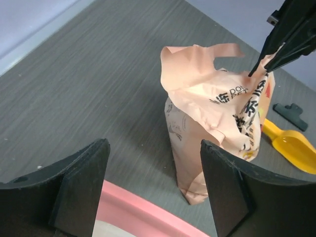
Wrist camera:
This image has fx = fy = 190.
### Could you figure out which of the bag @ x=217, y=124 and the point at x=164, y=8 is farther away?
I think the point at x=164, y=8.

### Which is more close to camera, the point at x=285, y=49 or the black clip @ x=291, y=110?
Looks like the point at x=285, y=49.

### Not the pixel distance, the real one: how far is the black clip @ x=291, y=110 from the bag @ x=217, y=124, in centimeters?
Best guess: 40.5 centimeters.

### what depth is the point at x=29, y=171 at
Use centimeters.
Roughly 29.0 centimeters.

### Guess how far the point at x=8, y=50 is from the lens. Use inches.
Roughly 13.8 inches from the viewpoint.

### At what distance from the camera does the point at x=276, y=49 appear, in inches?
The point at x=276, y=49 sits about 9.6 inches away.

